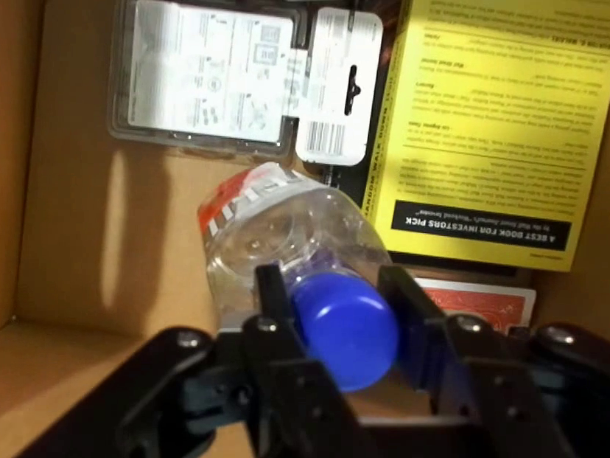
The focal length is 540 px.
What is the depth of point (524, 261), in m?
0.365
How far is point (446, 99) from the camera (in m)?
0.347
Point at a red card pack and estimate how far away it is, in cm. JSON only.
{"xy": [490, 303], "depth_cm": 39.4}
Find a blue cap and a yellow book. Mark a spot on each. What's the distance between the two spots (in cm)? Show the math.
Blue cap: pixel (349, 337), depth ≈ 15.3 cm
Yellow book: pixel (500, 118), depth ≈ 34.9 cm
Difference in the image plane ≈ 17.7 cm
Depth difference = 34.9 − 15.3 = 19.6 cm
Distance = √(difference in the image plane² + depth difference²) = √(17.7² + 19.6²) = 26.4 cm
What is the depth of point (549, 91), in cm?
34.8
